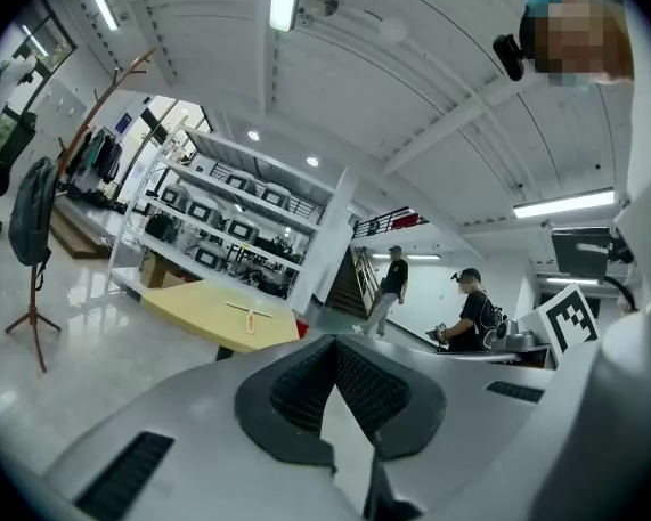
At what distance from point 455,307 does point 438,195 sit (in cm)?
262.6

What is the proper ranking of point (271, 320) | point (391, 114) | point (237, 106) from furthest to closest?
point (237, 106)
point (391, 114)
point (271, 320)

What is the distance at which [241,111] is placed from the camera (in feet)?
5.78

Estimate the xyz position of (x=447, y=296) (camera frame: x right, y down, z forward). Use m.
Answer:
(2.944, 0.919, 3.641)

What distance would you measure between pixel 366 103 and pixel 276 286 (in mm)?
2232

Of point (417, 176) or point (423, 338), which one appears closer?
point (417, 176)

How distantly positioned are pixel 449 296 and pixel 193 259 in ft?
15.92

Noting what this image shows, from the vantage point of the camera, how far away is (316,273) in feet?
6.64

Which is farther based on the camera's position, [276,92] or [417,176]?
[417,176]

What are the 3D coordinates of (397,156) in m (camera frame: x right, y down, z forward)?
(0.933, -1.345, 1.923)

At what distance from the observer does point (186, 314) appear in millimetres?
484

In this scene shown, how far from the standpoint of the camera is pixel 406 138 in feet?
5.47

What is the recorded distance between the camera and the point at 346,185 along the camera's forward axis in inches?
84.09

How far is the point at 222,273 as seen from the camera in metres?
1.65

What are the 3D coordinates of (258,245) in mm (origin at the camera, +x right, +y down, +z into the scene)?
(-705, -151, 1742)

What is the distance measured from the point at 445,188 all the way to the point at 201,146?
10.955 feet

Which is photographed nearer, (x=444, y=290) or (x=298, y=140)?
(x=298, y=140)

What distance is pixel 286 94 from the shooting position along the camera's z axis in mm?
1590

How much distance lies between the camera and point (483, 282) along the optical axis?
9.578ft

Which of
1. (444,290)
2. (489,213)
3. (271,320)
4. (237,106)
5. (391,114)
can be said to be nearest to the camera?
(271,320)

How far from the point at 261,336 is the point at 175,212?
4.882 ft

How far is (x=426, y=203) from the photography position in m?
2.52

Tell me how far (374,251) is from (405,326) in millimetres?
2491
